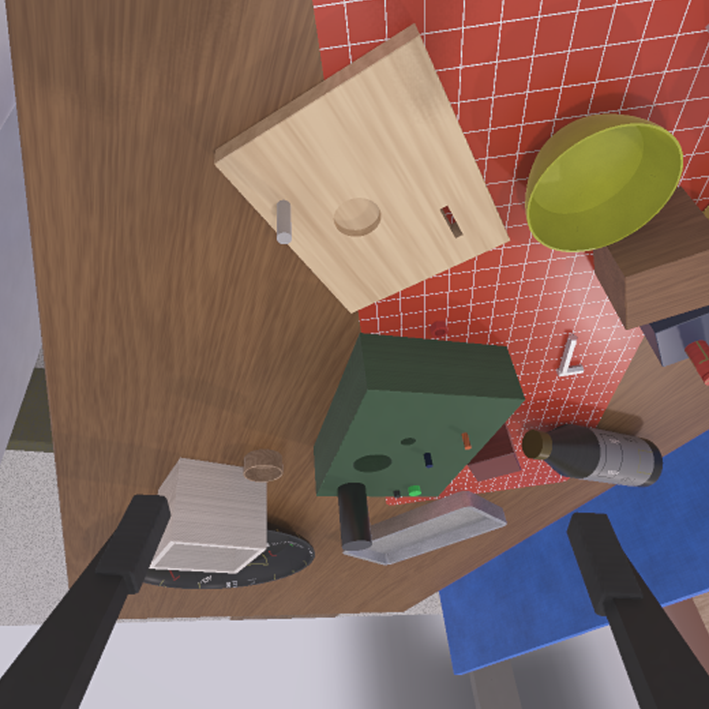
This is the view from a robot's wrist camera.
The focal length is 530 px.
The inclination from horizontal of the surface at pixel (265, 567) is 32°.
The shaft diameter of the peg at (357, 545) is 0.028 m.
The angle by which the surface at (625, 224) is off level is 76°.
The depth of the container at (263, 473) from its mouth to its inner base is 0.015 m.
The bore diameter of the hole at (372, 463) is 0.036 m.
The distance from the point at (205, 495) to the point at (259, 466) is 0.065 m.
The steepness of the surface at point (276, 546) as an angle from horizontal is 2°.
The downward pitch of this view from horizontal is 37°.
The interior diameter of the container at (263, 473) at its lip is 0.038 m.
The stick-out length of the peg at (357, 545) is 0.056 m.
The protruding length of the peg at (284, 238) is 0.029 m.
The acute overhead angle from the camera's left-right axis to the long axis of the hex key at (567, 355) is 82°.
